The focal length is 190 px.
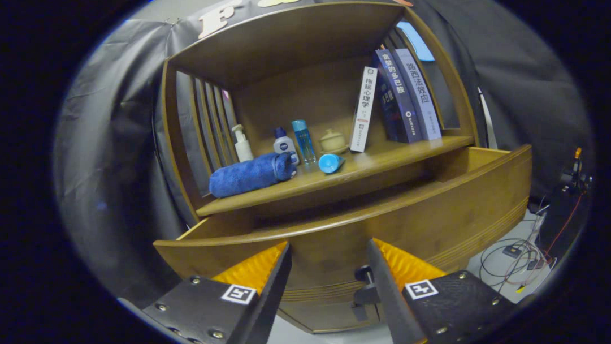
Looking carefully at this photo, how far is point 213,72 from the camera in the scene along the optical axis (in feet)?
1.329

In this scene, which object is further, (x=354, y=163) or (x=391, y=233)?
(x=354, y=163)

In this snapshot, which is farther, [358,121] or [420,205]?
[358,121]

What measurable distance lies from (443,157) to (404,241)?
0.295m

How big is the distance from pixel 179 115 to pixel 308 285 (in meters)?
0.839

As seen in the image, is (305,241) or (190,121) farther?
(190,121)

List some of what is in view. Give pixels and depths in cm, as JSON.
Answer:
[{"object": "white book", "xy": [364, 110], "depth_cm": 40.1}, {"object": "dark blue book", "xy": [397, 97], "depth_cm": 33.5}, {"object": "paler blue book", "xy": [419, 97], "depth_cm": 29.9}]

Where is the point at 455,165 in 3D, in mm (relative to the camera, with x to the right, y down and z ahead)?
(296, -16, 281)

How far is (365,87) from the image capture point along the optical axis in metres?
0.389

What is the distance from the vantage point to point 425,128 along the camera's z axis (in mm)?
315

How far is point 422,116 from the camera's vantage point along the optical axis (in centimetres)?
31.0

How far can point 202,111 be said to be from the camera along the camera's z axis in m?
0.420

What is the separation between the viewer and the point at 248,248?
0.157 m

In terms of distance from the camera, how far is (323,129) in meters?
0.588

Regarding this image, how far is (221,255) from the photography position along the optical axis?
0.163m

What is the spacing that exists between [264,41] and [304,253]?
491mm

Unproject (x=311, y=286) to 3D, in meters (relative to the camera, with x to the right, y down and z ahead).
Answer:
(0.001, 0.135, 0.158)

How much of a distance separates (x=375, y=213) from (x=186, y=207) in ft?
2.384
